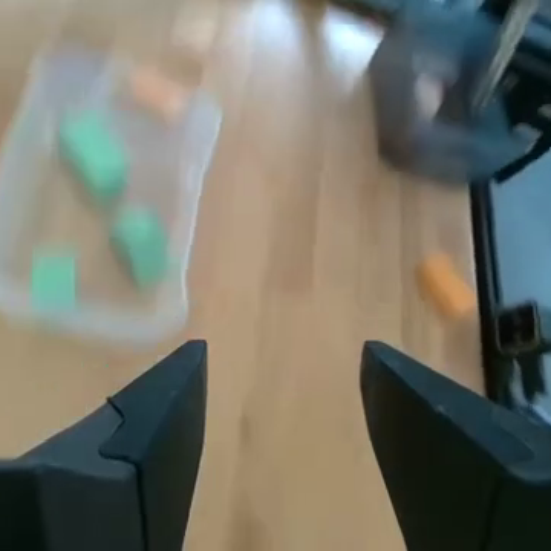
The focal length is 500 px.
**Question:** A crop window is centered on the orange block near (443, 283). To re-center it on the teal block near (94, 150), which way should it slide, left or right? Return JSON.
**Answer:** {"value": "left"}

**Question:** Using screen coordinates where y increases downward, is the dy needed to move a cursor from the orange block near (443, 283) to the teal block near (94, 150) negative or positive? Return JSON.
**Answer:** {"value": "negative"}

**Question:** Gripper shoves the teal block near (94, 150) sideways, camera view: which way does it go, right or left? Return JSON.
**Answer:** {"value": "left"}

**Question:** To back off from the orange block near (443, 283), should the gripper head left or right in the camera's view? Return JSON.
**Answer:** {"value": "left"}

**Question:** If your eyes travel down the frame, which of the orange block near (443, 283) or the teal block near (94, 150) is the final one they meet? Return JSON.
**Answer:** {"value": "the orange block"}

